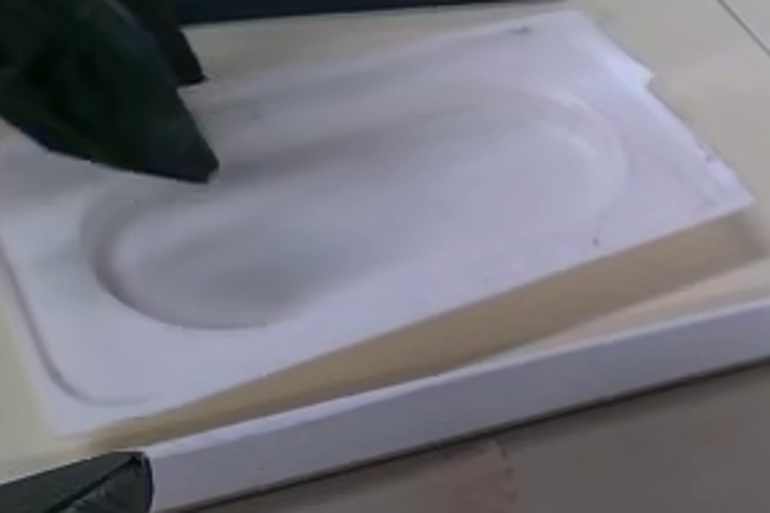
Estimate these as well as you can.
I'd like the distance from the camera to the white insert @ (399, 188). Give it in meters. 0.257
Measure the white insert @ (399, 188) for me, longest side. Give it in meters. 0.172
